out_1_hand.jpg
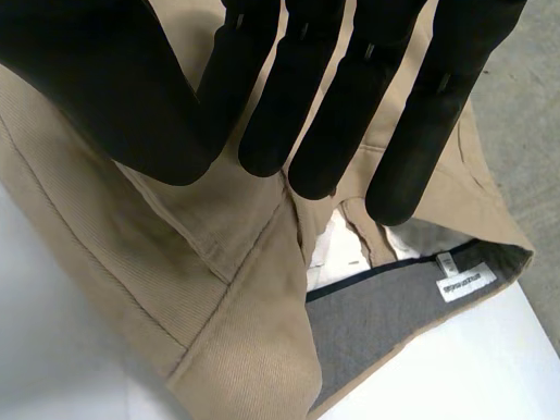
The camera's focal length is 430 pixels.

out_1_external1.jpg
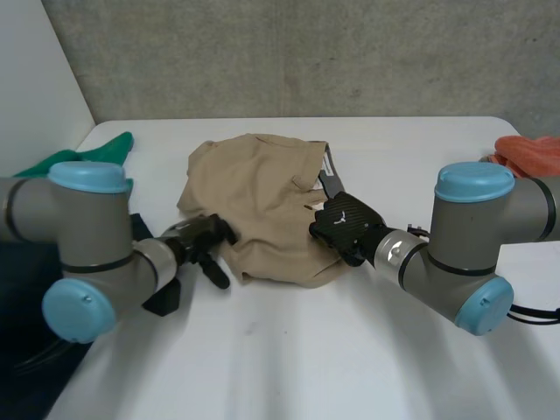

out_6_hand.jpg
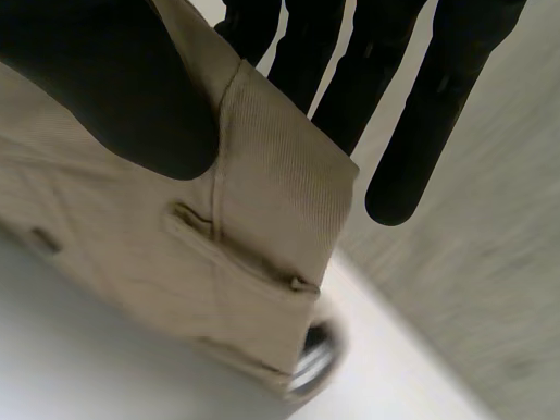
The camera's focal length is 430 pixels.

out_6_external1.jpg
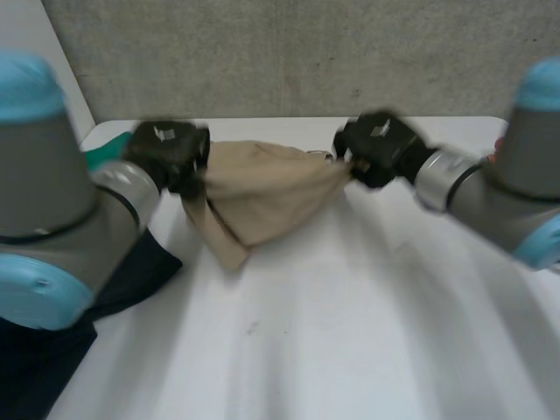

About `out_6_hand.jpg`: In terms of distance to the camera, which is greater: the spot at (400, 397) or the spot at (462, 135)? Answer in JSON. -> {"result": "spot at (462, 135)"}
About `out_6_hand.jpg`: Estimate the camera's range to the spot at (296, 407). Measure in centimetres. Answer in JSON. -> {"result_cm": 41.0}
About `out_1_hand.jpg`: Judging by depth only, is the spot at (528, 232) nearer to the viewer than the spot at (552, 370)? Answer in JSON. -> {"result": false}
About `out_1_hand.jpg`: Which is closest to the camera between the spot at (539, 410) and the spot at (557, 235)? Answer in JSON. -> {"result": "spot at (539, 410)"}
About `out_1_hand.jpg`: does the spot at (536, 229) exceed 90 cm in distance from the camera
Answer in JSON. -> {"result": false}
